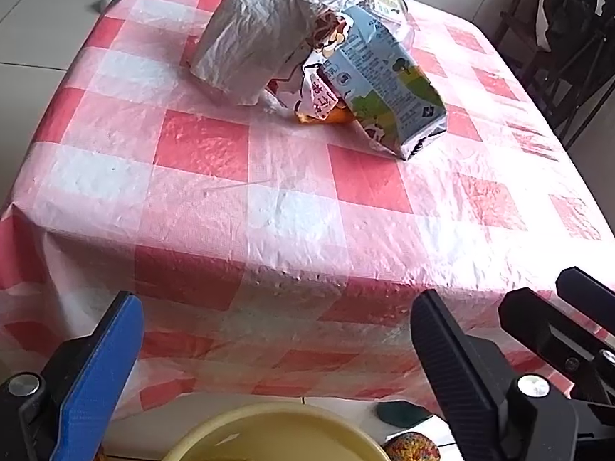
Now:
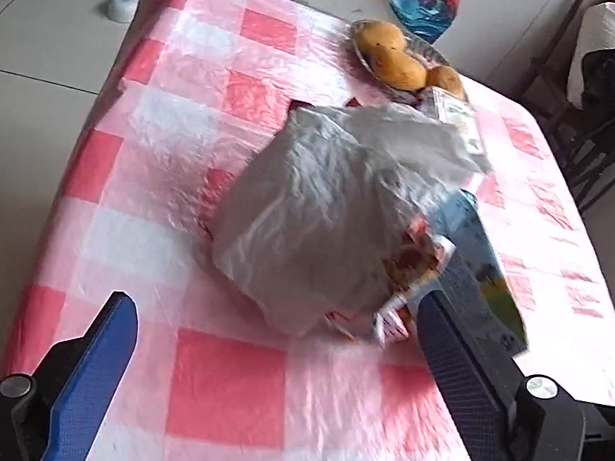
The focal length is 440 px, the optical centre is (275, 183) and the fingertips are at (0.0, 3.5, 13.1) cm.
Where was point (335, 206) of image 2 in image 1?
[271, 18]
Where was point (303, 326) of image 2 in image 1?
[256, 96]
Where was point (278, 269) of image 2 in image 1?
[236, 64]
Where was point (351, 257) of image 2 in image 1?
[284, 43]
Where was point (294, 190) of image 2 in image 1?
[242, 13]
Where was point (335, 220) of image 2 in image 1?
[272, 26]
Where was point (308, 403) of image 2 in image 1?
[267, 157]
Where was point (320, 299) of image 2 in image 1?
[265, 72]
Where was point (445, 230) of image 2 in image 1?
[364, 43]
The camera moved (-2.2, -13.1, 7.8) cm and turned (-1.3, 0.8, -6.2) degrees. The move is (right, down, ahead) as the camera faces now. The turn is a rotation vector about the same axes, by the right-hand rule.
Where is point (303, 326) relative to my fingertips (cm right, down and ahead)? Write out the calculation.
Same point in image 1: (256, 96)
Lens distortion: small
With the camera's turn undone = (256, 96) rotated by (1.3, -0.8, 6.2) degrees = (260, 84)
Disparity in y = 84 - 326 = -242 px
Pixels from centre = 84 - 183 = -99 px
Depth = (focal length × move down - pixels from centre × move ahead) / disparity = (440 × (-13.1) - (-99) × 7.8) / (-242) = (-5764 - (-772.2)) / (-242) = -4991.8 / (-242) = 20.6 cm
Right of the camera ≈ 1.4 cm
Down from the camera ≈ 7.0 cm
Offset = (right, down, depth) - fingertips = (1.4, 7.0, 20.6) - (0.0, 3.5, 13.1) = (1.4, 3.5, 7.5) cm
Between the fingers? no
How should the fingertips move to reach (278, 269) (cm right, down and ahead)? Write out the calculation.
Same point in image 1: (236, 64)
Lens distortion: small
With the camera's turn undone = (236, 64) rotated by (1.3, -0.8, 6.2) degrees = (243, 49)
Disparity in y = 49 - 269 = -220 px
Pixels from centre = 49 - 183 = -134 px
Depth = (focal length × move down - pixels from centre × move ahead) / disparity = (440 × (-13.1) - (-134) × 7.8) / (-220) = (-5764 - (-1045.2)) / (-220) = -4718.8 / (-220) = 21.4 cm
Right of the camera = (x - centre x) × depth / focal length = (278 - 275) × 21.4 / 440 = 0.1 cm
Down from the camera = (y - centre y) × depth / focal length = (269 - 183) × 21.4 / 440 = 4.2 cm
Offset = (right, down, depth) - fingertips = (0.1, 4.2, 21.4) - (0.0, 3.5, 13.1) = (0.1, 0.7, 8.3) cm
Between the fingers? no
